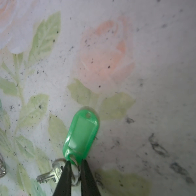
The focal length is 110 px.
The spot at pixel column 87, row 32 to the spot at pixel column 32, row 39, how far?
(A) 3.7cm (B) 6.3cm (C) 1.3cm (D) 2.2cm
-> B
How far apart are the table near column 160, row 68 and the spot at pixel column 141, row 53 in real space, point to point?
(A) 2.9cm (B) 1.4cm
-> B
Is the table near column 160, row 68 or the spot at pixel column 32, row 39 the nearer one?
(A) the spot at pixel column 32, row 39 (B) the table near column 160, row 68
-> B
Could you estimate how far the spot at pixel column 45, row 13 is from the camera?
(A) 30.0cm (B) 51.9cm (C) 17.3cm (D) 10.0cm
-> D
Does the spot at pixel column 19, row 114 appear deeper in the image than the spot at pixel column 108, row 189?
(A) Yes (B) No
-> A
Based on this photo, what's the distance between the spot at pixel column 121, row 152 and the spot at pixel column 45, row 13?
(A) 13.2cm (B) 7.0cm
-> A
